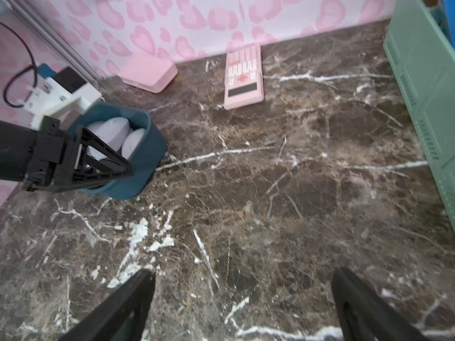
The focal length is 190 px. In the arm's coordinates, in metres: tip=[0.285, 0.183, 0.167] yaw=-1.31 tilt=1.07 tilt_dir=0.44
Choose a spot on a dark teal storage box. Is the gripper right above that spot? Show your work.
Dark teal storage box: pixel (124, 188)
Spot straight below the gripper: (284, 293)
Offset right in the image ~ -0.245 m
Offset up in the image ~ 0.143 m
Image right, in the arm's axes = (cos(yaw), sin(yaw)) = (cos(-1.31), sin(-1.31)) = (0.258, -0.966)
Image up, in the arm's axes = (-sin(yaw), cos(yaw)) = (0.966, 0.258)
Move = offset right * image right + offset up * image up = -0.245 * (0.258, -0.966) + 0.143 * (0.966, 0.258) = (0.075, 0.274) m
New position = tip + move = (0.285, 0.183) + (0.075, 0.274) = (0.360, 0.457) m
Length of the move = sqrt(0.075**2 + 0.274**2) = 0.284 m
Lined up (within 0.02 m)? 0.284 >= 0.02, so no
